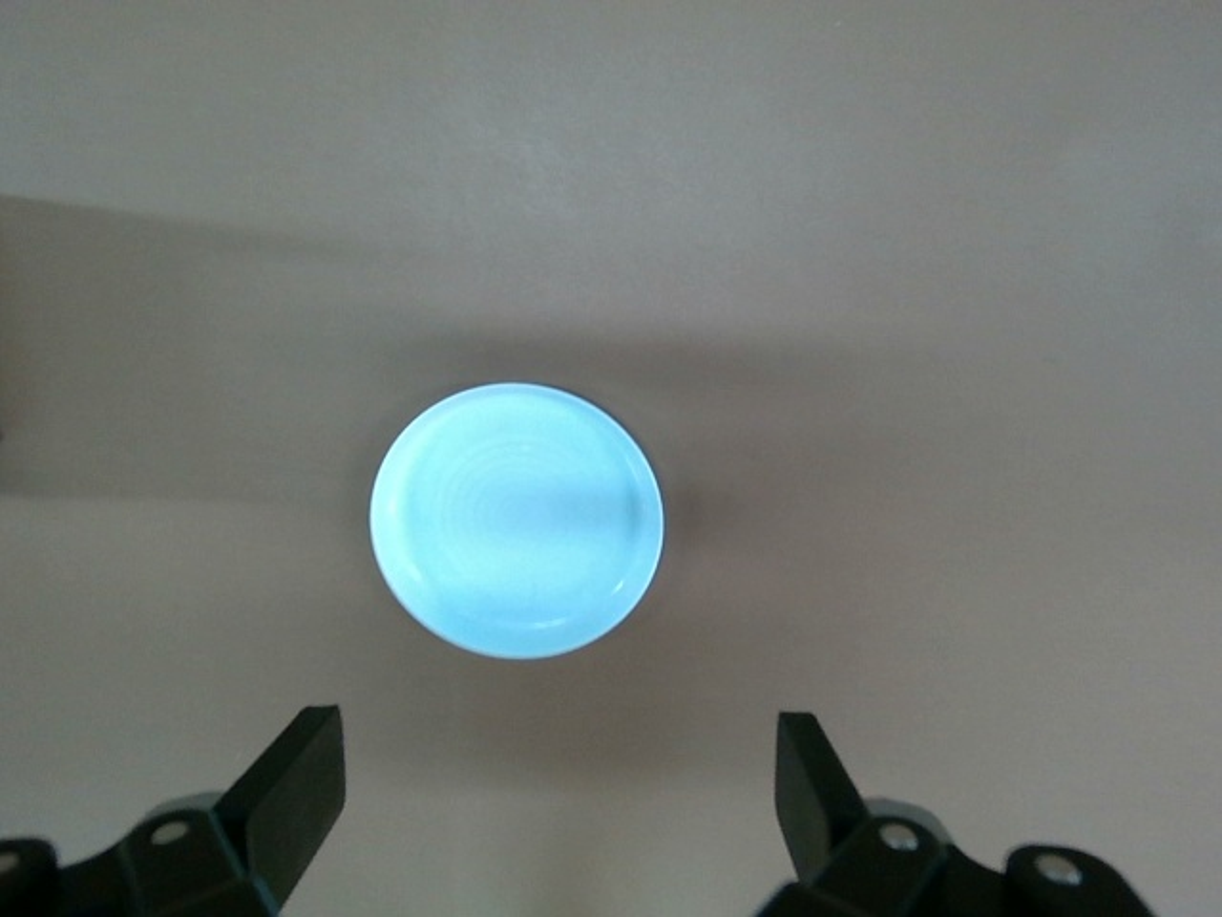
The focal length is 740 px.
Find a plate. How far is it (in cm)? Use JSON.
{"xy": [516, 505], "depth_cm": 48.3}
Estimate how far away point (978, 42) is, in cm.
41.5
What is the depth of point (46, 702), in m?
0.52
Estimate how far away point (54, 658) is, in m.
0.51
